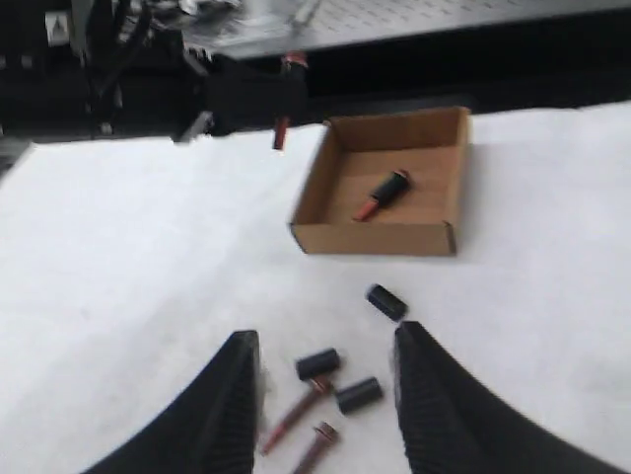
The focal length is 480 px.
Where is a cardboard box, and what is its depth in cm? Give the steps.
Position in the image: (424, 142)
Endpoints: (307, 179), (460, 182)
Apparent size = √((460 - 307)² + (182 - 179)²) = 153 px
Real size ≈ 13.7 cm
Depth = focal length · real size / apparent size = 480 · 13.7 / 153 = 43.0 cm
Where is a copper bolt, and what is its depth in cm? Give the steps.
Position in the image: (320, 384)
Endpoints: (267, 438), (327, 379)
Apparent size = √((327 - 267)² + (438 - 379)²) = 84 px
Real size ≈ 5.9 cm
Depth = focal length · real size / apparent size = 480 · 5.9 / 84 = 33.7 cm
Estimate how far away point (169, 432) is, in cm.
7.7
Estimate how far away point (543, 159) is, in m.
0.42
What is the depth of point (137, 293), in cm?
45.4
